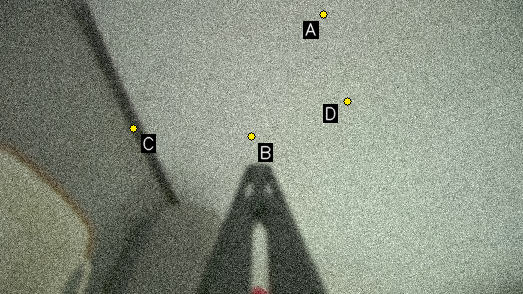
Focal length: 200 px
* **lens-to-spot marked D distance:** 626 mm.
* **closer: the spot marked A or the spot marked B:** The spot marked A.
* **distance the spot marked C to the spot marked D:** 754 mm.
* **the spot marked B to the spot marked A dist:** 426 mm.
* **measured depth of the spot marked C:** 723 mm.
